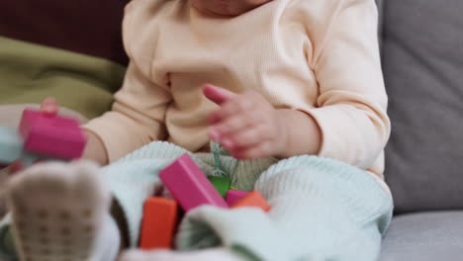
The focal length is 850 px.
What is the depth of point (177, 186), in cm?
74.7
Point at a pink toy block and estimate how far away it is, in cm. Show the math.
Location: (190, 185)
Edges: (167, 166), (228, 207)
Apparent size = √((228 − 167)² + (207 − 166)²) = 73 px
Actual size ≈ 6.4 cm
Depth = focal length × actual size / apparent size = 850 × 6.4 / 73 = 74.5 cm
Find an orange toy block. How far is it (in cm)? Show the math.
Location: (158, 223)
Edges: (152, 248), (163, 198)
Apparent size = √((163 − 152)² + (248 − 198)²) = 51 px
Actual size ≈ 4.4 cm
Depth = focal length × actual size / apparent size = 850 × 4.4 / 51 = 73.3 cm
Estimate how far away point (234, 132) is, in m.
0.731
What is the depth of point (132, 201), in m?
0.739
